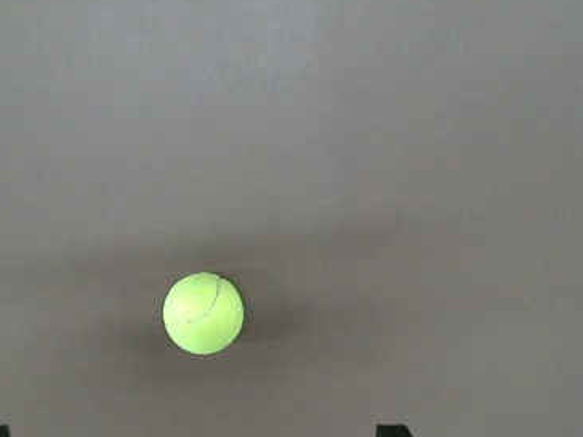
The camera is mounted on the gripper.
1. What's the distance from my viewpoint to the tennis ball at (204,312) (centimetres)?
50.8 cm.
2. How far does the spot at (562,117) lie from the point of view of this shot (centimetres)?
56.7 cm.
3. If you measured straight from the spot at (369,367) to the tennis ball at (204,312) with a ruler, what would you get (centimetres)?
17.9 cm.
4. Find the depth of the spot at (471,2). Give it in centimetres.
54.6 cm.
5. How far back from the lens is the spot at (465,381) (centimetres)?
60.4 cm.
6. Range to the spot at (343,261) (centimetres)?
57.4 cm.
